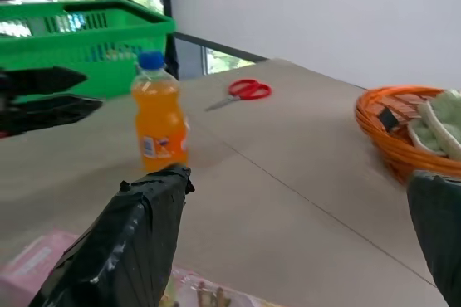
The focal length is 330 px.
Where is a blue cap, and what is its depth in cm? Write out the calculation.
Position in the image: (150, 60)
Opposite edges: (139, 60), (164, 60)
Apparent size = 164 − 139 = 25 px
True size ≈ 2.6 cm
Distance from the camera = focal length × true size / apparent size = 330 × 2.6 / 25 = 34.3 cm
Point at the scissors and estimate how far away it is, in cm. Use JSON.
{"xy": [246, 89], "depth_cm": 63.9}
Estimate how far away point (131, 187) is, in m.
0.080
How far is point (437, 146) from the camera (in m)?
0.416
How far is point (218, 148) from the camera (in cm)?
46.7
